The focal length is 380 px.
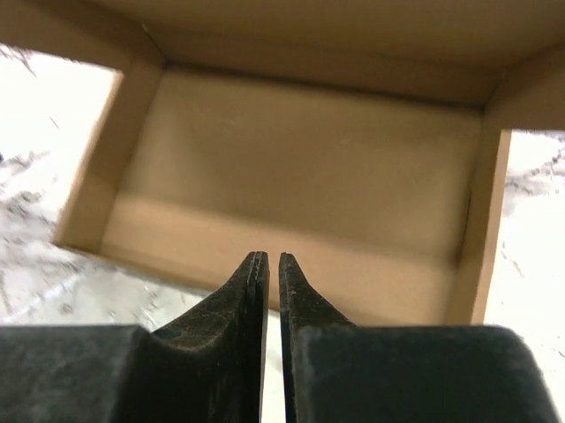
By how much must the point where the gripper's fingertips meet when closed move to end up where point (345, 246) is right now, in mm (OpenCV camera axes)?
(36, -2, 48)

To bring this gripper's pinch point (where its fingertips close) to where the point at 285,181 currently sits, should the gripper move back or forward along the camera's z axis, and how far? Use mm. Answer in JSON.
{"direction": "forward", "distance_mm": 62}

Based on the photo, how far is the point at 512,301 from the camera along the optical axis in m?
0.177

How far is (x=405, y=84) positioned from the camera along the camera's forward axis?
199 millimetres

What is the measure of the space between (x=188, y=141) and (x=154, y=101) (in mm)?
37

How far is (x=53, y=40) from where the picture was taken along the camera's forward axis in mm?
165

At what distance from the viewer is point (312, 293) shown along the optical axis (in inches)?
3.96

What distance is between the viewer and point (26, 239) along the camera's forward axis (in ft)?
0.753

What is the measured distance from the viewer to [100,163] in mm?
207

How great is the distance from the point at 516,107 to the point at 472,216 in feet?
0.177

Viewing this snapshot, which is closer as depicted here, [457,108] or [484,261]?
[484,261]

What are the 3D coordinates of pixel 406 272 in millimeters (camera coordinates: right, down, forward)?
(61, 30, 189)

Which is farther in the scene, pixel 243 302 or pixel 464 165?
pixel 464 165

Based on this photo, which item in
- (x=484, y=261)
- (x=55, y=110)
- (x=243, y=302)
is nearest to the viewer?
(x=243, y=302)

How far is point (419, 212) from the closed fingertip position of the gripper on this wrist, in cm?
8.9

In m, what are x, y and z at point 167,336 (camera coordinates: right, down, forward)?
(-0.021, 0.023, 0.071)

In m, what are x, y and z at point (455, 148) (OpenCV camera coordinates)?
(0.091, -0.033, 0.200)

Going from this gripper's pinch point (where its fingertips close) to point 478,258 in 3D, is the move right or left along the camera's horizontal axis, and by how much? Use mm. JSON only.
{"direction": "right", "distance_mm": 88}

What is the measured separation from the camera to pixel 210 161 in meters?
0.222

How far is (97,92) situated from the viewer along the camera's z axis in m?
0.249

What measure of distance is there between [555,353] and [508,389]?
181 mm

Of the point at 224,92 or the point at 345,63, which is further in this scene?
the point at 224,92

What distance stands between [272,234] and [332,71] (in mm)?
93

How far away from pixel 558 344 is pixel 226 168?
18.5cm

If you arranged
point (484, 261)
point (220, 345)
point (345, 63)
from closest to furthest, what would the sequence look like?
1. point (220, 345)
2. point (484, 261)
3. point (345, 63)

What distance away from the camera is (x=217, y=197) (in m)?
0.215
